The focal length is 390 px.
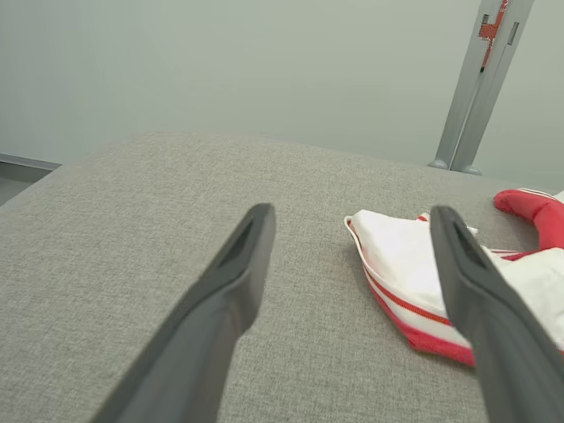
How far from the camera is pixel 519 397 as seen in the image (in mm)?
57

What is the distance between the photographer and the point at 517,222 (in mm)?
323

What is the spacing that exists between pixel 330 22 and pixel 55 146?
0.655 meters

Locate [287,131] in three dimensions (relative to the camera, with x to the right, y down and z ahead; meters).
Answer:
(0.012, -0.157, 0.753)

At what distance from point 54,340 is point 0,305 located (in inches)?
1.92

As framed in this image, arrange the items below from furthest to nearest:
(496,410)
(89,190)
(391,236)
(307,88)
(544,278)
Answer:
1. (307,88)
2. (89,190)
3. (391,236)
4. (544,278)
5. (496,410)

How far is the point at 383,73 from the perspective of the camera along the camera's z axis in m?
0.650

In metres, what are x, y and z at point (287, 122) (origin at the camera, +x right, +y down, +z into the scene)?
(0.011, -0.172, 0.743)

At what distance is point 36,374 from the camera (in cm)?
21.1

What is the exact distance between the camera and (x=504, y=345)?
64mm

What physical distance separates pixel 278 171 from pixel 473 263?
30.7 centimetres

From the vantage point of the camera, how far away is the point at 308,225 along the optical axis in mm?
304

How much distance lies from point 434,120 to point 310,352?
579mm

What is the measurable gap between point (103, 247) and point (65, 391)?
4.16 inches

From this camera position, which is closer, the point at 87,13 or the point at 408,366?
the point at 408,366

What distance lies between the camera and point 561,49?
0.551 metres

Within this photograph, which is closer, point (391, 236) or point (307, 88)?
point (391, 236)

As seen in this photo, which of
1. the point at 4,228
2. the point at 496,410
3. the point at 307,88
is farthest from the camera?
the point at 307,88

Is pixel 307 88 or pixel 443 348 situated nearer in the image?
pixel 443 348

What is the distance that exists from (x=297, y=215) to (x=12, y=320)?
189 millimetres

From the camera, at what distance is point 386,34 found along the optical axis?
614 millimetres

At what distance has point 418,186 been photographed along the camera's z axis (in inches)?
14.49

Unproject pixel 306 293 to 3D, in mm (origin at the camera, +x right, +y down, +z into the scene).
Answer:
(16, 51, 249)
